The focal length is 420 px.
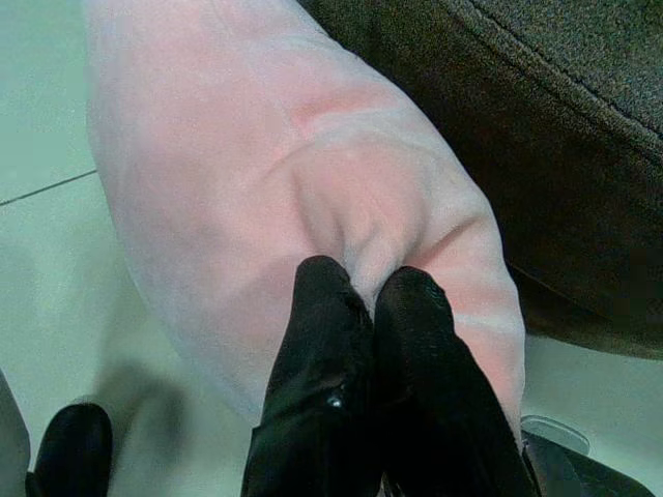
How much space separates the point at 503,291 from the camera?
4.80 inches

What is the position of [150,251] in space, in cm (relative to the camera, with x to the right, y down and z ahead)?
(-6.6, 0.3, 15.0)

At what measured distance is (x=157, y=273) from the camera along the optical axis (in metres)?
0.149

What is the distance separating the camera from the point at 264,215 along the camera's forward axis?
0.379 ft

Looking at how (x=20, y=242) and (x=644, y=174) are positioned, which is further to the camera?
(x=20, y=242)

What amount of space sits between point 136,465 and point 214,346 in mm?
478

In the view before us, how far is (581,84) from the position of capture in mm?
165

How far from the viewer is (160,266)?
0.481ft

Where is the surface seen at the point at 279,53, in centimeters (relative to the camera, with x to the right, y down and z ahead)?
(-1.9, -6.7, 14.7)

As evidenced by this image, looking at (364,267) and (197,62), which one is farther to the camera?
(197,62)

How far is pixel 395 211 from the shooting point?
0.340 ft

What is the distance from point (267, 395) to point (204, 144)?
0.092 m

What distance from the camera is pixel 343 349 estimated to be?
0.208 feet

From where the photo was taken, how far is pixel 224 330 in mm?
121

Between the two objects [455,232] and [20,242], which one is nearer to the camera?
[455,232]

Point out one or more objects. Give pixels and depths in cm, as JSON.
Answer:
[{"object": "soft pink pillow", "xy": [310, 196], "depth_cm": 11.2}]

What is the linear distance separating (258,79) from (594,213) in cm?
17.6

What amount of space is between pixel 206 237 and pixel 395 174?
0.059m
